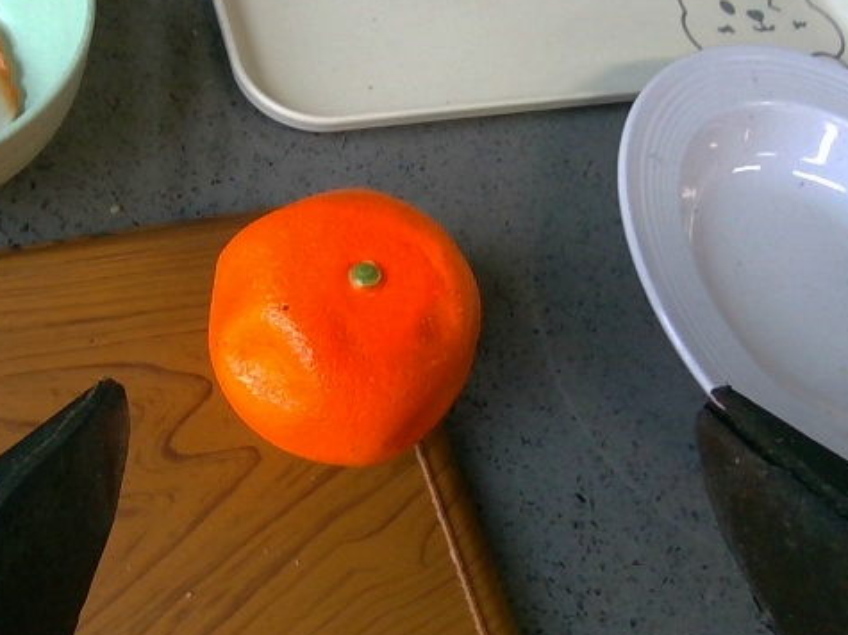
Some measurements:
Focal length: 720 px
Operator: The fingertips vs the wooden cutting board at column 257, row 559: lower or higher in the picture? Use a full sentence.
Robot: The fingertips are higher in the picture.
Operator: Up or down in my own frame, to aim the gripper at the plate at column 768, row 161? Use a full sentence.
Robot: For pointing at the plate at column 768, row 161, the required vertical shift in the gripper's own frame is down.
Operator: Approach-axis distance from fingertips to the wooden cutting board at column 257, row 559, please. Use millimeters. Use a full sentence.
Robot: Counting only the direction the gripper points, the wooden cutting board at column 257, row 559 is ahead of the jaw tips by 47 millimeters.
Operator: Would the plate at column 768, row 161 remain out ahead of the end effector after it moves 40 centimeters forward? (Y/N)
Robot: N
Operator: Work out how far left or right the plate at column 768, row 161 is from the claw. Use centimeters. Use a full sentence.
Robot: The off-center distance of the plate at column 768, row 161 from the gripper centerline is 17.9 centimeters right.
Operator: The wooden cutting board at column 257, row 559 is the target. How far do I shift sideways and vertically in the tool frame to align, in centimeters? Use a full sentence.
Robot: To line the gripper up with the wooden cutting board at column 257, row 559 in its own frame, it should move 3.2 centimeters left and 9.6 centimeters down.
